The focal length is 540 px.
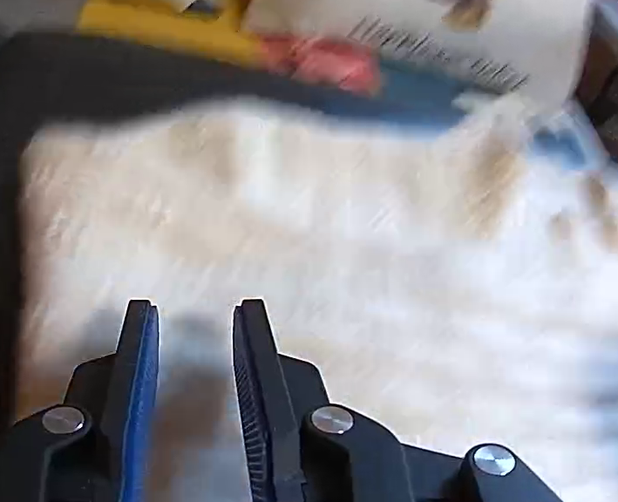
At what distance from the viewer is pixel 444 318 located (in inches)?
7.33

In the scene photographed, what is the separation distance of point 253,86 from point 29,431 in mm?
210

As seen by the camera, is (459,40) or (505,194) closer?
(505,194)

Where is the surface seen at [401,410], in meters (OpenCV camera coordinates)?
(0.029, 0.048, 0.155)

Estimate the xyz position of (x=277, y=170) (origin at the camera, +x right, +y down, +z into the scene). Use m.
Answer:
(-0.011, -0.028, 0.187)

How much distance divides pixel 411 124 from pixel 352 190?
0.248ft

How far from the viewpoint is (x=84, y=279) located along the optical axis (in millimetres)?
136

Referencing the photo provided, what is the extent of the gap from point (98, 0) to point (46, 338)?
0.58 m

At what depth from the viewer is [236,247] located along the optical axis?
169 mm

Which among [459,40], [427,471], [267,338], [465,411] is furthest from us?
[459,40]

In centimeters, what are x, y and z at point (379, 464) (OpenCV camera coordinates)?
(1.2, 3.2, 7.5)

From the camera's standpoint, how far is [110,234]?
0.15 m

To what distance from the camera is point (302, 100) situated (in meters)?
0.26

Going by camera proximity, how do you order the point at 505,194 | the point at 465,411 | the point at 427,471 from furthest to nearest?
the point at 505,194 > the point at 465,411 > the point at 427,471

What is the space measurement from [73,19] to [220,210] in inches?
19.37

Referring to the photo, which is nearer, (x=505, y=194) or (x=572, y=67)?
(x=505, y=194)

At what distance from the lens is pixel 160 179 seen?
0.570 ft

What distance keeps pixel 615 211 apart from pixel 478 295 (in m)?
0.14

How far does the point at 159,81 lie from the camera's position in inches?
9.13

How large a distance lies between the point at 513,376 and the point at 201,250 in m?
0.12

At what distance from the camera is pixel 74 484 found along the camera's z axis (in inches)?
2.68

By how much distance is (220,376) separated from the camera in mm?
136

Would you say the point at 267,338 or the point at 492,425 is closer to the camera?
the point at 267,338
